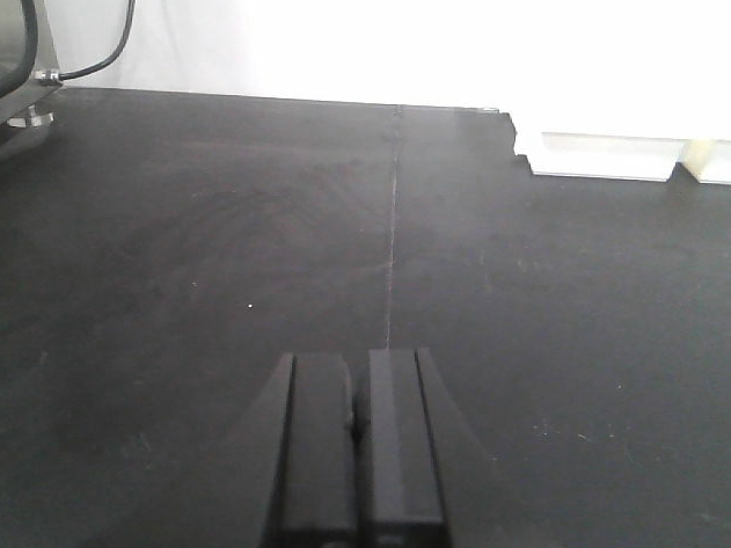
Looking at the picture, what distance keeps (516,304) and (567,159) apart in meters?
0.23

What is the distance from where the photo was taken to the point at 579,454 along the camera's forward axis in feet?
0.97

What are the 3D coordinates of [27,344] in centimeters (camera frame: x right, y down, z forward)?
(-20.4, 4.3, 34.7)

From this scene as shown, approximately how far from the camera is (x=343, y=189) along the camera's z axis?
1.763ft

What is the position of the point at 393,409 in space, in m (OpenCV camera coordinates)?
(0.004, 0.022, 0.093)

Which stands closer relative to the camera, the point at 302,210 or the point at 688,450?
the point at 688,450

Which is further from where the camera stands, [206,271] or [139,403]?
[206,271]

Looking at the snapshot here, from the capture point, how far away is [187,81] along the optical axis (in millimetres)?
758

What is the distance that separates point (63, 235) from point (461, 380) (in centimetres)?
33.0

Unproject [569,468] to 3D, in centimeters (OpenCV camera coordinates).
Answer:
(9.9, 9.5, 29.0)

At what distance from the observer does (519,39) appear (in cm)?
70.2

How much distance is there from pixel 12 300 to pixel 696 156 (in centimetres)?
60.3

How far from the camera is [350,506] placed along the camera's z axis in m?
0.08

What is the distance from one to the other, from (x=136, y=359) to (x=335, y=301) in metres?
0.13

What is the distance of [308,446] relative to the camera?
0.09 m

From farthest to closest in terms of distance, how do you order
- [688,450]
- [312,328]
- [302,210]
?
[302,210]
[312,328]
[688,450]

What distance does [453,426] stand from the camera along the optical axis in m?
0.09

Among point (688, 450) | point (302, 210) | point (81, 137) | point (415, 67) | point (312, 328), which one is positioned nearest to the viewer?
point (688, 450)

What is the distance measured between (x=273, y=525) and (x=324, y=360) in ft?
0.13

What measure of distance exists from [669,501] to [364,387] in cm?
24.2

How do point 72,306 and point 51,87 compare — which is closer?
point 72,306

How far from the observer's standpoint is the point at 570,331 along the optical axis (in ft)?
1.23

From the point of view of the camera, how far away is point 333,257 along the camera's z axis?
0.44 metres
